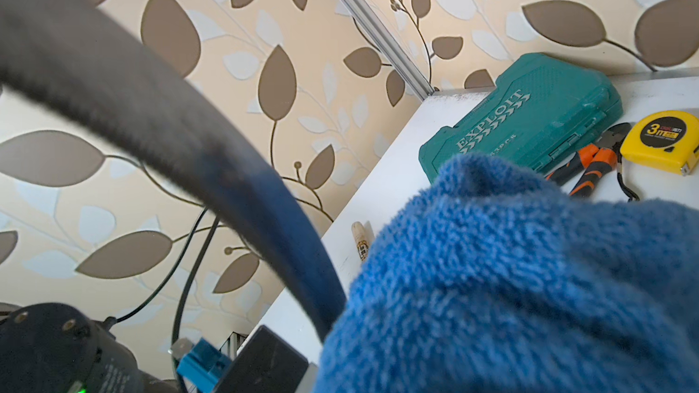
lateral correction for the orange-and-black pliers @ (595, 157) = right
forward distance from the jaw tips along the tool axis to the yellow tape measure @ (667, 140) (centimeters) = 21.2
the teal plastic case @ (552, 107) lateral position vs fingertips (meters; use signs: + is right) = 0.198
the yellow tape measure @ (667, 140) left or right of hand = right
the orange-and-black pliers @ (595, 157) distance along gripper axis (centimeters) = 24.8
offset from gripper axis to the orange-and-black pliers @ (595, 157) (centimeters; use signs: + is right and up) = 22.5, -5.8
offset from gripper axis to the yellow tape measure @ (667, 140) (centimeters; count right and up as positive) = 26.0, -2.4
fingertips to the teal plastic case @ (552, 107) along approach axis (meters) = 0.310
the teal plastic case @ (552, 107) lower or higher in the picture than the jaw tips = higher
